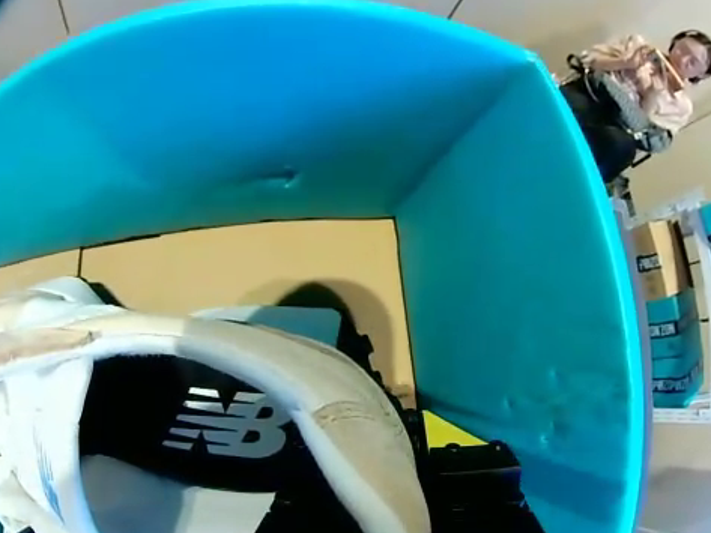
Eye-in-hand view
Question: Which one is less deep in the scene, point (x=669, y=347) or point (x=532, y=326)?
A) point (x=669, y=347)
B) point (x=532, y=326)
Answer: B) point (x=532, y=326)

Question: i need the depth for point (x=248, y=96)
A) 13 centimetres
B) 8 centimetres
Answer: B) 8 centimetres

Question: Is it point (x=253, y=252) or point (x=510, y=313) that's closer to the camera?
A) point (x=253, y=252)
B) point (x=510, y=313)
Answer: B) point (x=510, y=313)

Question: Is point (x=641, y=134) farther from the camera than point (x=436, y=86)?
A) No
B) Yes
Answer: B) Yes

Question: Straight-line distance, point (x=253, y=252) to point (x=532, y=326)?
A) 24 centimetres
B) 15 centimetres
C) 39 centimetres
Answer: B) 15 centimetres

